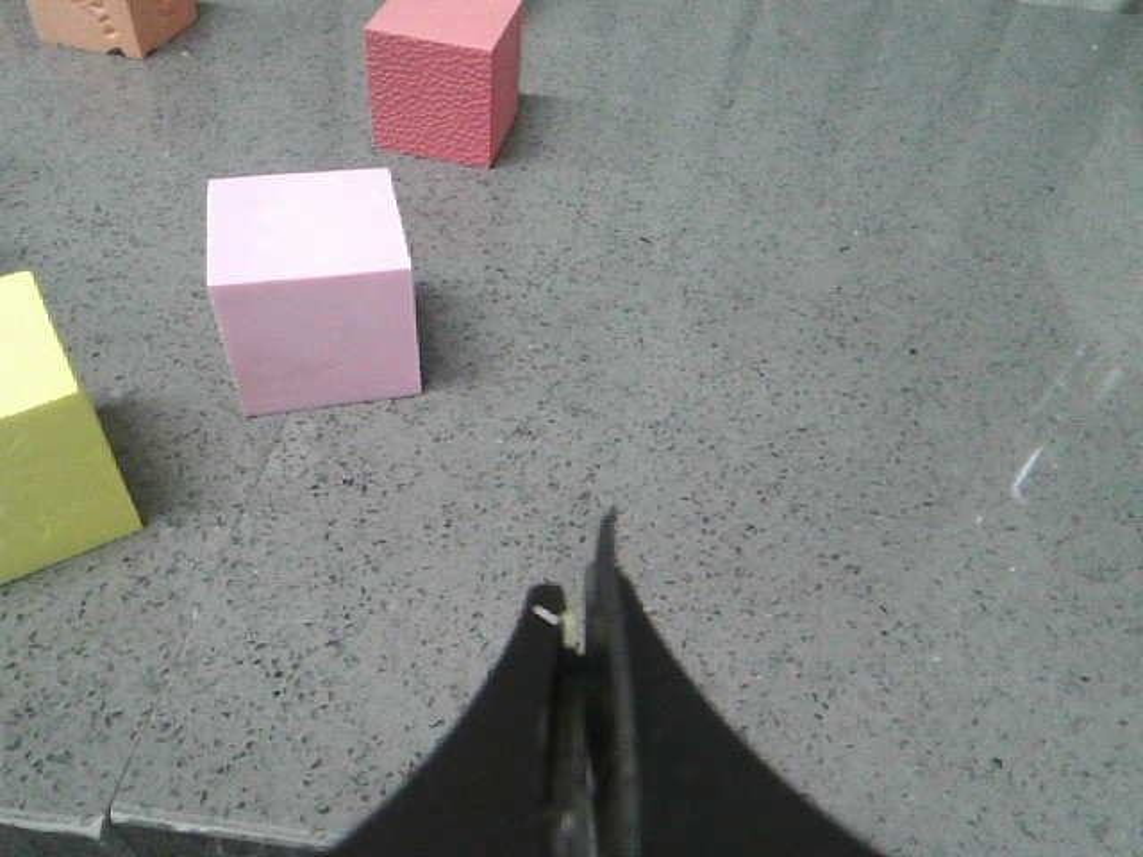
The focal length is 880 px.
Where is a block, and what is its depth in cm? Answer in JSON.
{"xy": [308, 254], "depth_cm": 28.5}
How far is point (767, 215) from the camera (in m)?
0.43
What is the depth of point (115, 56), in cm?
48.6
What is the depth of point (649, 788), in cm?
6.9
